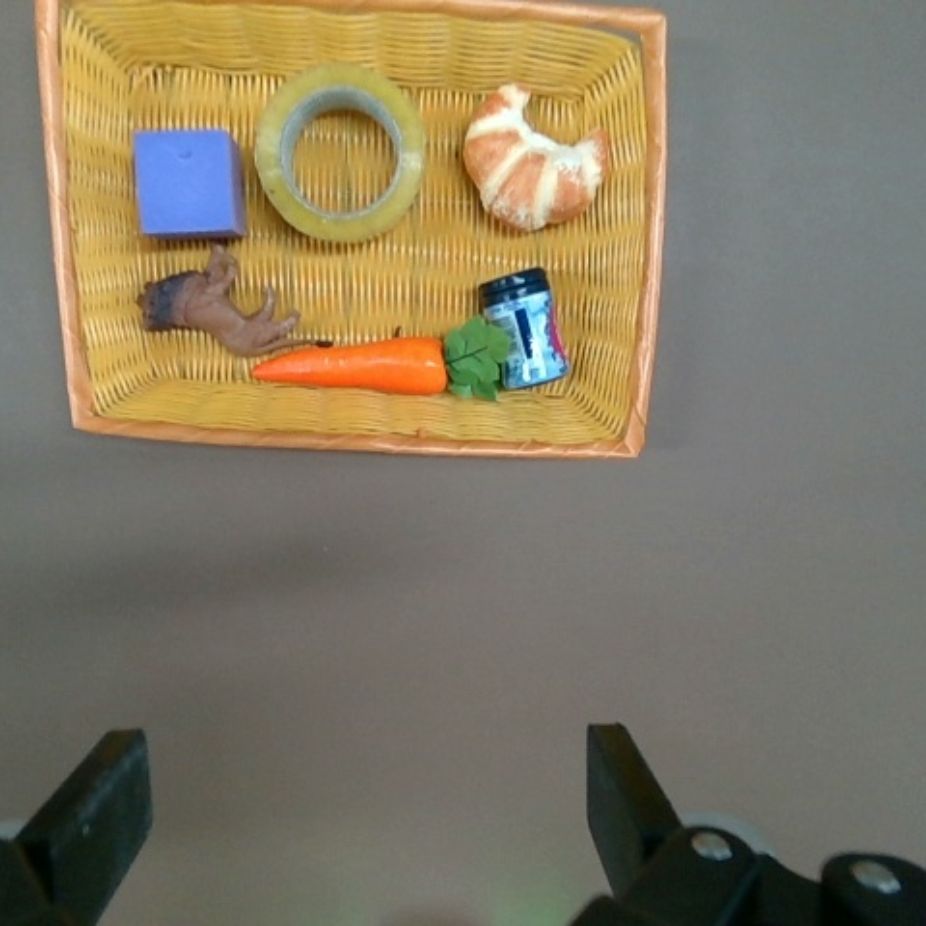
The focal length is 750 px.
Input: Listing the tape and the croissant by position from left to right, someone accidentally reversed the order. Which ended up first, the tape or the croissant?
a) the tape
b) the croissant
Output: b)
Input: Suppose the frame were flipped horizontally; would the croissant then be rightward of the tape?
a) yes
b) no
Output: b)
